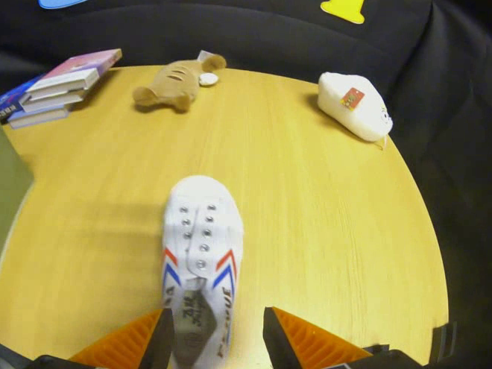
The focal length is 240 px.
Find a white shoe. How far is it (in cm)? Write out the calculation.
Location: (202, 253)
Opposite edges: (162, 276), (238, 279)
Size in pixels = √((238 - 162)² + (279 - 276)²) = 76 px
Real size ≈ 6.9 cm
Distance from the camera = focal length × real size / size in pixels = 240 × 6.9 / 76 = 21.8 cm
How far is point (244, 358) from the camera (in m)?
0.207
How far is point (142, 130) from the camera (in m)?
0.390
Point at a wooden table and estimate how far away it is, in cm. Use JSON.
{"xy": [332, 238], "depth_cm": 29.3}
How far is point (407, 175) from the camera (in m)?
0.388
